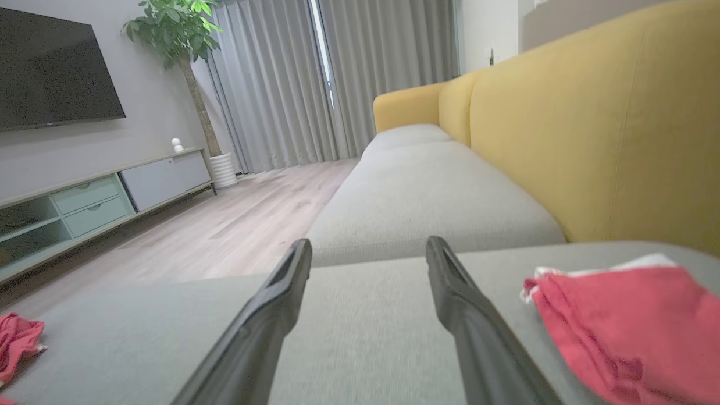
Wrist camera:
pixel x=413, y=145 depth beyond pixel x=592, y=80:
0.99 m.
lens-to-pixel x=250, y=184 distance:
3.16 m.
pixel x=536, y=155 compared to pixel x=109, y=320, nearer:
Pixel x=109, y=320.
pixel x=161, y=343 camera range:
0.32 m.
pixel x=253, y=73 distance from lens:
3.56 m.
